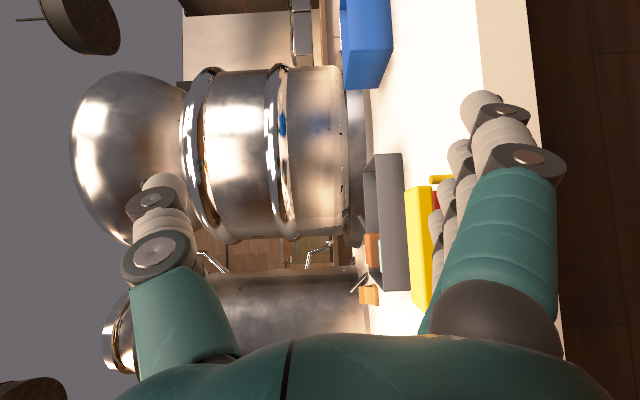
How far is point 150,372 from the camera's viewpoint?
6.8 cm

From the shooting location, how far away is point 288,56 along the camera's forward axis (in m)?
3.778

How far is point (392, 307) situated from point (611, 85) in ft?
1.578

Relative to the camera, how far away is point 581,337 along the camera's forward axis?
324mm

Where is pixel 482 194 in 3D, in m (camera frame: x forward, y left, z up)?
(0.067, -0.040, 0.001)

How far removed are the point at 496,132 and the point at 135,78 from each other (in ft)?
3.476

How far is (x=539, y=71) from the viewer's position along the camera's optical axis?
0.349m

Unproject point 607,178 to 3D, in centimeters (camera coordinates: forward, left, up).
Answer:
(33.7, -35.3, 2.6)

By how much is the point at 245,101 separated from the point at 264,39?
3.667m

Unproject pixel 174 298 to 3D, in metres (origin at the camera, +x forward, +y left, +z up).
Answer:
(0.080, 0.043, -0.029)

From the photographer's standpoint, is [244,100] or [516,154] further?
[244,100]

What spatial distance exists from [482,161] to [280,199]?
691 mm

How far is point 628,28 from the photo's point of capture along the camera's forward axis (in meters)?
0.351

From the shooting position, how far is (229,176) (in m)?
0.746

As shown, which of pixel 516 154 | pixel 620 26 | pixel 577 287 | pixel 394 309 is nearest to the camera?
pixel 516 154

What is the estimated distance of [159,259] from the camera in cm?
9.2

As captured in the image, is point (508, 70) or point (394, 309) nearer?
point (508, 70)

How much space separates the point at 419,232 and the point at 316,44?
13.709ft

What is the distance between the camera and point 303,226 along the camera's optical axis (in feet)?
2.815

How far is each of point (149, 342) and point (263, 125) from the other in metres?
0.709

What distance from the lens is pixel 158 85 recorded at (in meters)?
0.886

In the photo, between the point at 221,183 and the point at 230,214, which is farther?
the point at 230,214

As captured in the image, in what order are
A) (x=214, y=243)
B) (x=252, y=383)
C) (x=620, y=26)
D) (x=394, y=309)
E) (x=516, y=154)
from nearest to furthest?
(x=252, y=383), (x=516, y=154), (x=620, y=26), (x=394, y=309), (x=214, y=243)
